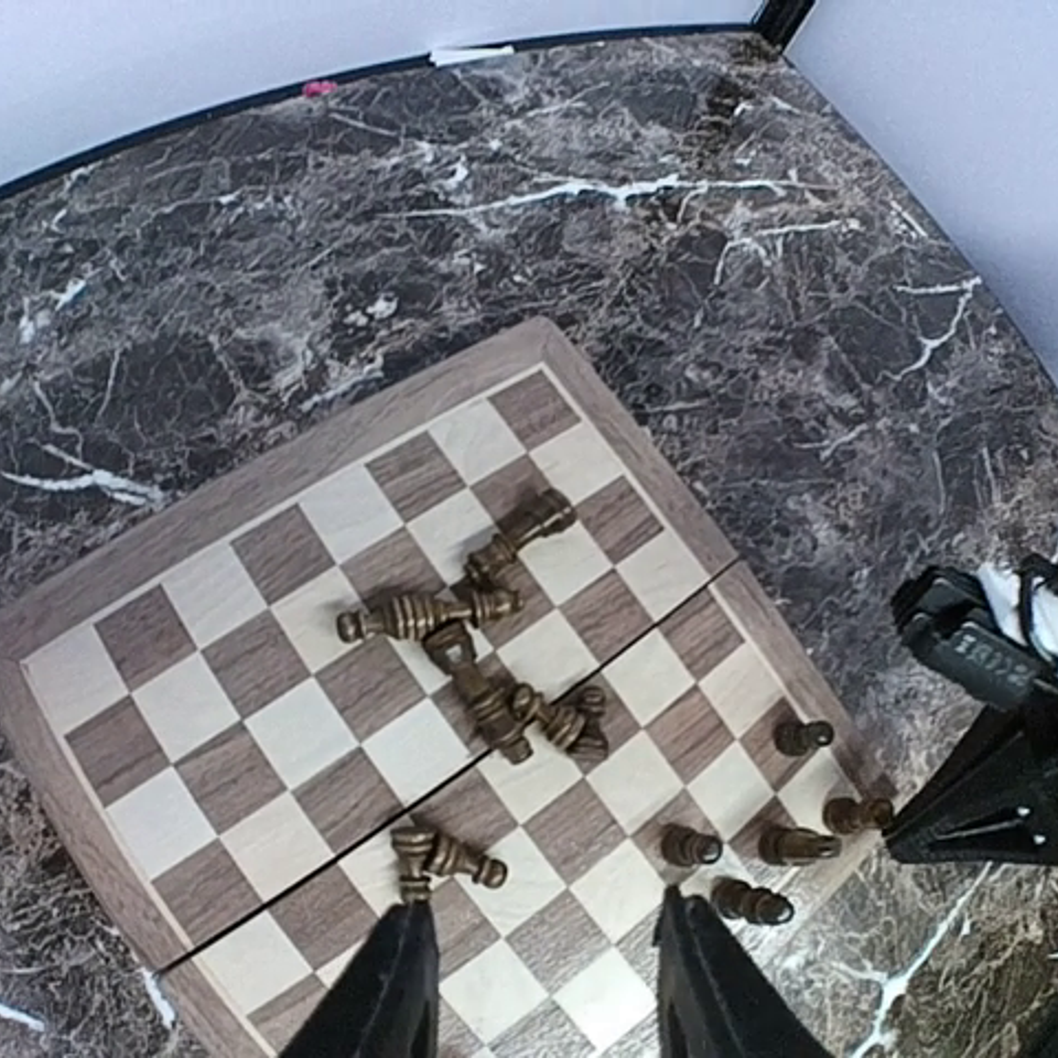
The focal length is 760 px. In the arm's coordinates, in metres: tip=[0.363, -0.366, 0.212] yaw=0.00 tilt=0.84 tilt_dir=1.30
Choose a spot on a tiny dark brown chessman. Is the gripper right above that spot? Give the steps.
Tiny dark brown chessman: at (688, 847)
Going straight down, the gripper lands at: (414, 867)
Gap right in the image: about 0.098 m
Gap up in the image: about 0.004 m
Image right, in the arm's axes = (cos(yaw), sin(yaw)) = (cos(0.00), sin(0.00)) = (1.000, 0.000)
Image up, in the arm's axes = (-sin(yaw), cos(yaw)) = (0.000, 1.000)
Move = gap right * image right + gap up * image up = 0.098 * (1.000, 0.000) + 0.004 * (0.000, 1.000) = (0.098, 0.004) m
Target = tip + move = (0.363, -0.366) + (0.098, 0.004) = (0.461, -0.362) m
Length of the move = sqrt(0.098^2 + 0.004^2) = 0.098 m
Lined up (within 0.02 m)? 0.098 >= 0.02, so no
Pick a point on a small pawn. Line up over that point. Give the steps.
Small pawn: at (737, 898)
Going straight down, the gripper lands at: (414, 867)
Gap right in the image: about 0.120 m
Gap up in the image: about -0.018 m
Image right, in the arm's axes = (cos(yaw), sin(yaw)) = (cos(0.00), sin(0.00)) = (1.000, 0.000)
Image up, in the arm's axes = (-sin(yaw), cos(yaw)) = (0.000, 1.000)
Move = gap right * image right + gap up * image up = 0.120 * (1.000, 0.000) + (-0.018) * (0.000, 1.000) = (0.120, -0.018) m
Target = tip + move = (0.363, -0.366) + (0.120, -0.018) = (0.483, -0.384) m
Length of the move = sqrt(0.120^2 + (-0.018)^2) = 0.121 m
Already lined up (within 0.02 m)? 0.121 >= 0.02, so no
